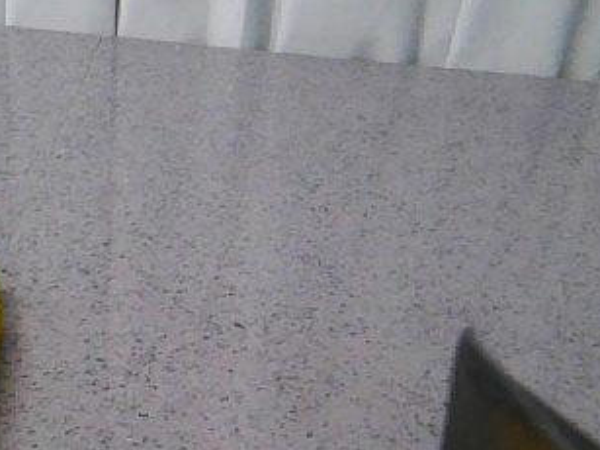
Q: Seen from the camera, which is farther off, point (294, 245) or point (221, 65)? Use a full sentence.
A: Seen from the camera, of point (294, 245) and point (221, 65) the further one is point (221, 65).
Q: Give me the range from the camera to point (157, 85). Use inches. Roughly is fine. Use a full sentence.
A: The depth of point (157, 85) is 28 in.
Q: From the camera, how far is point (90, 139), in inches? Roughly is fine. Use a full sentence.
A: From the lens, point (90, 139) is about 24 in away.
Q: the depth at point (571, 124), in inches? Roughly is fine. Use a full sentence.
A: Measured from the camera, point (571, 124) is 29 in away.
